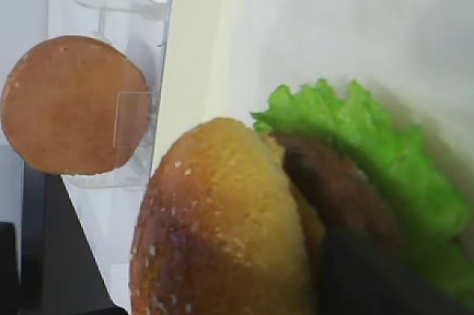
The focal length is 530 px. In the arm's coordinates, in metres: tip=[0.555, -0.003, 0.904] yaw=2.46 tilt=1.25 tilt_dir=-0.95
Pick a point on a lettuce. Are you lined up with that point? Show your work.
Lettuce: at (431, 212)
Going straight down, the gripper lands at: (215, 247)
Offset right in the picture ≈ 0.014 m
Offset up in the picture ≈ 0.009 m
Picture right, in the arm's axes = (cos(yaw), sin(yaw)) = (cos(2.46), sin(2.46)) = (-0.777, 0.630)
Picture up, in the arm's axes = (-sin(yaw), cos(yaw)) = (-0.630, -0.777)
Move = offset right × picture right + offset up × picture up = 0.014 × (-0.777, 0.630) + 0.009 × (-0.630, -0.777) = (-0.017, 0.002) m
Goal = tip + move = (0.555, -0.003) + (-0.017, 0.002) = (0.538, -0.001) m
Distance to move = √((-0.017)² + 0.002²) = 0.017 m
Lined up (within 0.02 m)? 0.017 < 0.02, so yes
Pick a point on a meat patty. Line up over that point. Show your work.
Meat patty: at (346, 202)
Going straight down, the gripper lands at: (215, 247)
Offset right in the picture ≈ 0.002 m
Offset up in the picture ≈ 0.009 m
Picture right, in the arm's axes = (cos(yaw), sin(yaw)) = (cos(2.46), sin(2.46)) = (-0.777, 0.630)
Picture up, in the arm's axes = (-sin(yaw), cos(yaw)) = (-0.630, -0.777)
Move = offset right × picture right + offset up × picture up = 0.002 × (-0.777, 0.630) + 0.009 × (-0.630, -0.777) = (-0.007, -0.006) m
Goal = tip + move = (0.555, -0.003) + (-0.007, -0.006) = (0.548, -0.009) m
Distance to move = √((-0.007)² + (-0.006)²) = 0.009 m
Lined up before moving (within 0.02 m)? 0.009 < 0.02, so yes
